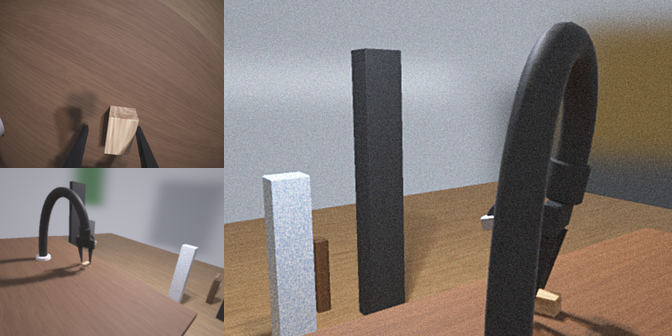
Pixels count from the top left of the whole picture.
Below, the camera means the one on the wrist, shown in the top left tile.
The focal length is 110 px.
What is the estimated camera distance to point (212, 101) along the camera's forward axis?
132 millimetres

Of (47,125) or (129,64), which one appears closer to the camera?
(129,64)

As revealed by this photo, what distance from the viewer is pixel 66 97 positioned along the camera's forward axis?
5.49 inches

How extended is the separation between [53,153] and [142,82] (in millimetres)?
201

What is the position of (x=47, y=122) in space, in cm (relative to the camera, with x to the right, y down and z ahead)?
(-10.0, 5.9, 15.2)

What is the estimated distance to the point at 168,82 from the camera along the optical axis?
0.129m

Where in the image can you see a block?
(121, 130)

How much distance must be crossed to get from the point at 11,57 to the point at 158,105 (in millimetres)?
229

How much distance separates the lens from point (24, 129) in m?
0.161

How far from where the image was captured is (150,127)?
0.145 metres

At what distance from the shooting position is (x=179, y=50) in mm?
119

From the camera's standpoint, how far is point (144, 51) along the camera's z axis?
0.122m

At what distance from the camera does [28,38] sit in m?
0.122

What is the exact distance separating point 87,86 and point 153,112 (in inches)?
3.53

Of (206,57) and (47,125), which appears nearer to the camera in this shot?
(206,57)

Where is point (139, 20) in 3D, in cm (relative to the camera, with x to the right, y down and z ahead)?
(3.1, -7.1, 11.4)

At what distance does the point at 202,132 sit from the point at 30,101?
293 mm
